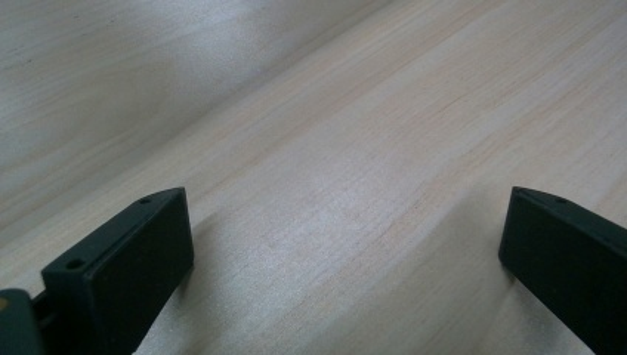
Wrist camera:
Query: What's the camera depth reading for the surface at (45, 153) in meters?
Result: The depth is 0.132m.
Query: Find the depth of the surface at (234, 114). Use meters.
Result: 0.142m.
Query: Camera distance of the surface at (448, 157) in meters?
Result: 0.134m.
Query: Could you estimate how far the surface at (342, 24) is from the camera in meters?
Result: Around 0.171m.
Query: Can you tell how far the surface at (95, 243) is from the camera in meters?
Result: 0.063m.
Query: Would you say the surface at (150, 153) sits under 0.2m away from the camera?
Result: yes
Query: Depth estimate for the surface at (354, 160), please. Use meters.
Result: The depth is 0.133m.
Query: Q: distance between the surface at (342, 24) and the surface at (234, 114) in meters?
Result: Looks like 0.080m.
